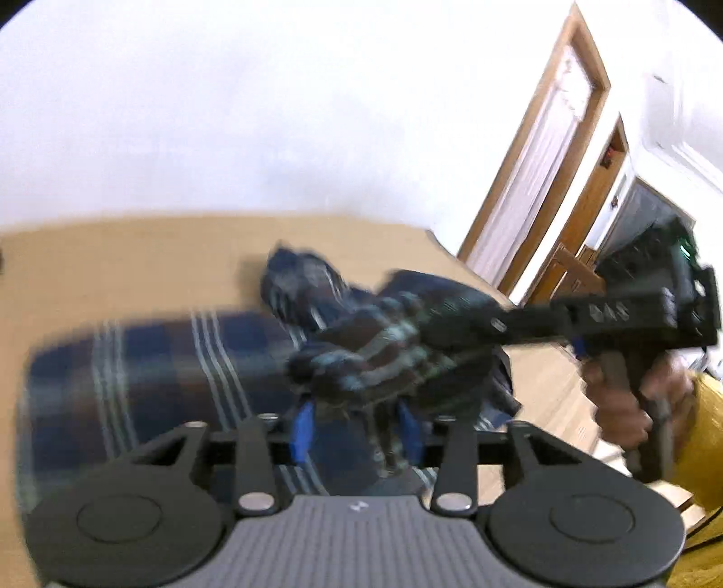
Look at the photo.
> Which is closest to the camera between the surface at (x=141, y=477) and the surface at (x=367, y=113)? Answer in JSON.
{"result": "surface at (x=141, y=477)"}
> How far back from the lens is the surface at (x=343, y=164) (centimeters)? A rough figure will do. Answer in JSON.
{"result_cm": 83}
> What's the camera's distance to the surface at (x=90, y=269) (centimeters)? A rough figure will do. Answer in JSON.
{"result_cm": 40}
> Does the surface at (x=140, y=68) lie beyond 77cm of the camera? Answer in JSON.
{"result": false}
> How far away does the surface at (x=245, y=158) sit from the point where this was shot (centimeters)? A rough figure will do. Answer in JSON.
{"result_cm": 65}
